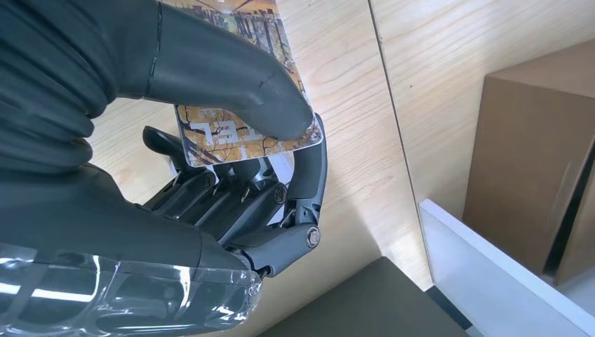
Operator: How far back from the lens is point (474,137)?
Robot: Roughly 27.9 centimeters from the viewpoint.
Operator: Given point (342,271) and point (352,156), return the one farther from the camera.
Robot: I'd go with point (342,271).
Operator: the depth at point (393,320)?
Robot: Maybe 25.3 centimeters.
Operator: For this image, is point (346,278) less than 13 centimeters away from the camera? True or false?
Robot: False
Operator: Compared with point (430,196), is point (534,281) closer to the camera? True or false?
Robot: True
